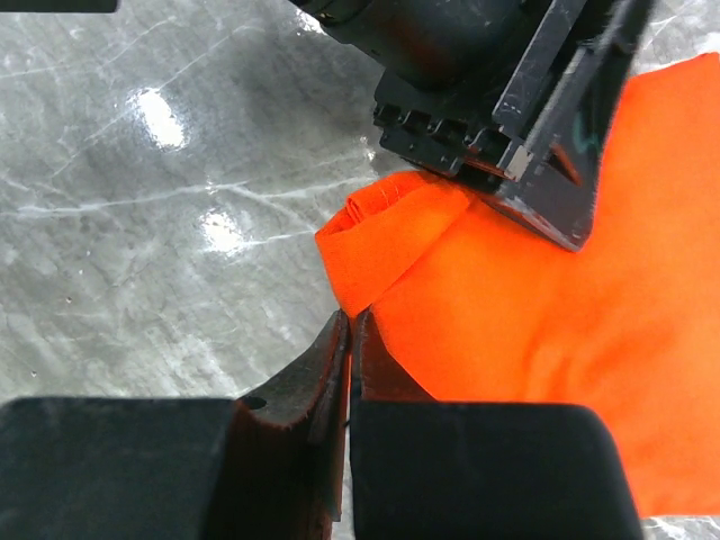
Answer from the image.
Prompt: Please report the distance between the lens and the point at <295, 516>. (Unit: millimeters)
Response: about 58 mm

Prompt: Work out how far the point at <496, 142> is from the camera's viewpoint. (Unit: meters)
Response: about 0.128 m

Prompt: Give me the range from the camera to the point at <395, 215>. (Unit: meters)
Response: about 0.166 m

